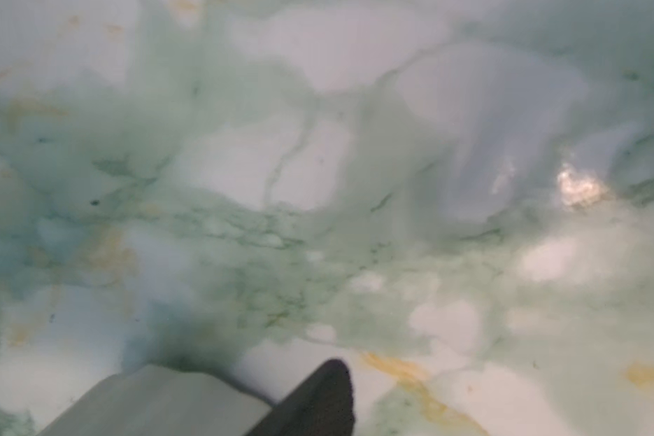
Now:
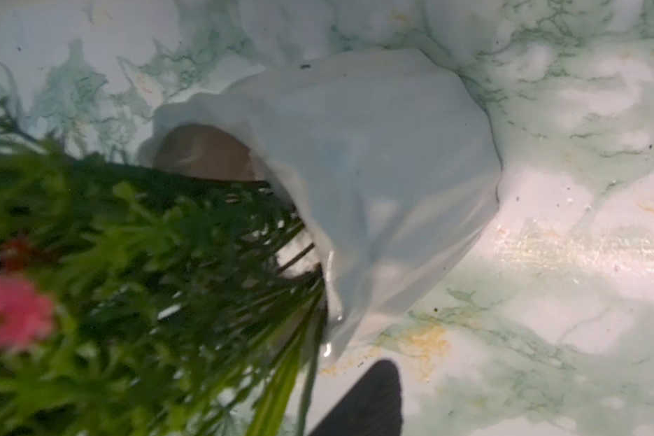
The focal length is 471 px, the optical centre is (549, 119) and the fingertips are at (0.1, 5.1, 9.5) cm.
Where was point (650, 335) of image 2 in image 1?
[379, 158]
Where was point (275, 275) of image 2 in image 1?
out of view
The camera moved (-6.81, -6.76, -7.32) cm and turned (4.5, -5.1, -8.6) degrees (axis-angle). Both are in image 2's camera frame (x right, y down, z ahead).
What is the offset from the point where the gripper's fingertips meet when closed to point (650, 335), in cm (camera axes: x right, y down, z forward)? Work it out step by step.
Same point in image 1: (379, 158)
Lens distortion: small
Without the rotation = (379, 158) rotated by (-4.5, 5.1, 8.6) degrees = (417, 171)
Disparity in x = 417 - 650 = -233 px
Pixels from centre = 417 - 549 = -132 px
Depth = (focal length × move right - pixels from centre × move ahead) / disparity = (471 × (-6.81) - (-132) × (-7.32)) / (-233) = (-3207.51 - 966.24) / (-233) = -4173.75 / (-233) = 17.9 cm
Right of the camera ≈ 3.8 cm
Down from the camera ≈ 7.7 cm
From the fingertips = (right, down, depth) - fingertips = (3.8, 7.7, 17.9) - (0.1, 5.1, 9.5) = (3.7, 2.6, 8.4) cm
Between the fingers? no
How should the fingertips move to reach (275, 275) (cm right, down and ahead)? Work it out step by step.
Same point in image 1: out of view, so can't triangulate
Depth ≈ 12.6 cm
Right of the camera ≈ -7.4 cm
Down from the camera ≈ 3.9 cm
From the fingertips = (right, down, depth) - fingertips = (-7.4, 3.9, 12.6) - (0.1, 5.1, 9.5) = (-7.5, -1.2, 3.1) cm
Between the fingers? no
